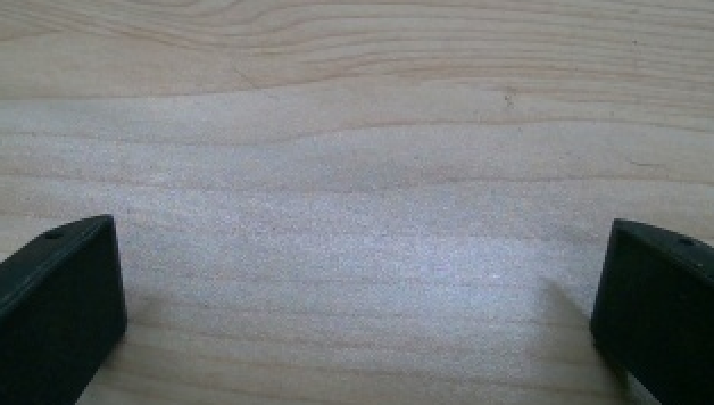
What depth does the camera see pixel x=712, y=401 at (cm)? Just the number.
6.7
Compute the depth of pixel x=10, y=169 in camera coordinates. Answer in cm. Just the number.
10.4
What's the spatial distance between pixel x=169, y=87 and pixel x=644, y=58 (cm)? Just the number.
12.1
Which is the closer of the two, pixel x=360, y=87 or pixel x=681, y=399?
pixel x=681, y=399
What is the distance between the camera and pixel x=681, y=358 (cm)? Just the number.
7.1
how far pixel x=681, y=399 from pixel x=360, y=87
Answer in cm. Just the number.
8.6
